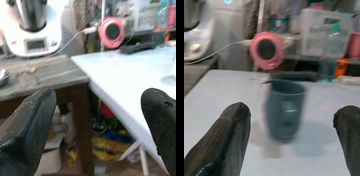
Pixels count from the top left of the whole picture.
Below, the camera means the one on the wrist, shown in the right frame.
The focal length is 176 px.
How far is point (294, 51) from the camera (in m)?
0.823
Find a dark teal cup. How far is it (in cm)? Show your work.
Pixel: (284, 108)
Endpoints: (265, 108), (301, 114)
Apparent span = sqrt((301 - 265)^2 + (114 - 108)^2) = 36 px
True span: about 5.8 cm
Distance = focal length * true span / apparent span = 176 * 5.8 / 36 = 28.4 cm
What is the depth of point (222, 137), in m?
0.065
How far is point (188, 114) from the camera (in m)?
0.401
